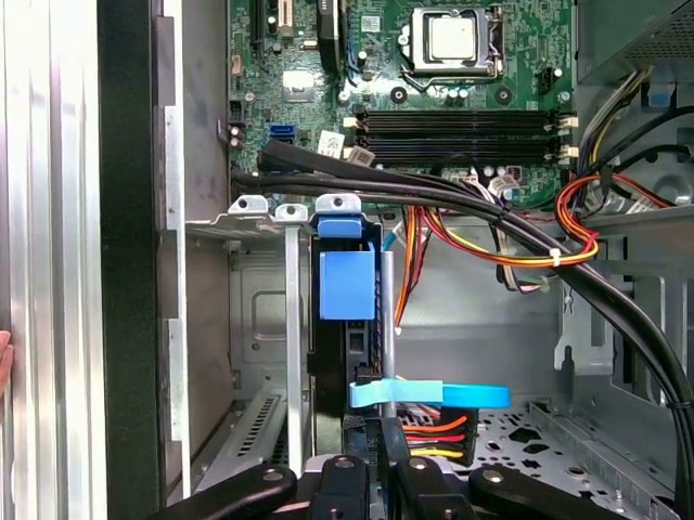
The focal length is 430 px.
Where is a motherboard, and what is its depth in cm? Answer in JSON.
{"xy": [425, 83], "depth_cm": 30.4}
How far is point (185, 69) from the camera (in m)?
0.223
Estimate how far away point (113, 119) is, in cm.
14.5
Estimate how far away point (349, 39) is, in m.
0.291
